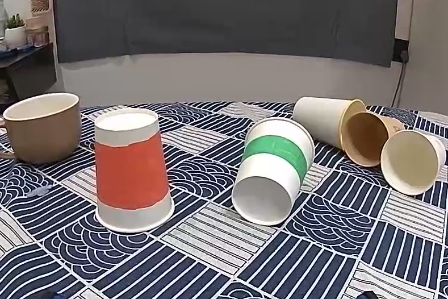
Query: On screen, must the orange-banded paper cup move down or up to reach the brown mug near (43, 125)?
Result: up
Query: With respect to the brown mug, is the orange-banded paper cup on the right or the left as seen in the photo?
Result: right
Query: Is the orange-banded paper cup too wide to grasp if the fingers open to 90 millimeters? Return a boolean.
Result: False
